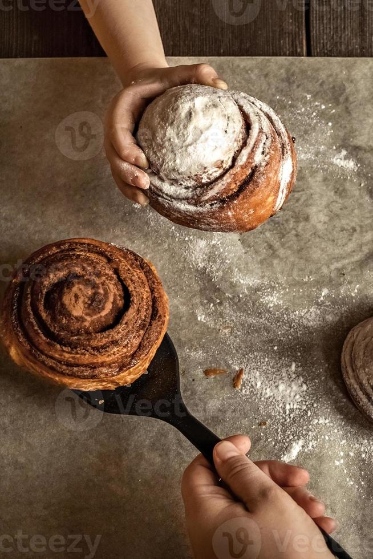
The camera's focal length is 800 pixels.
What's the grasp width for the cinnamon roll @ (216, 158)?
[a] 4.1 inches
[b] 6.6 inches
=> [a] 4.1 inches
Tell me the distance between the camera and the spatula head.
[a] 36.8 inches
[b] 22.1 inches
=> [b] 22.1 inches
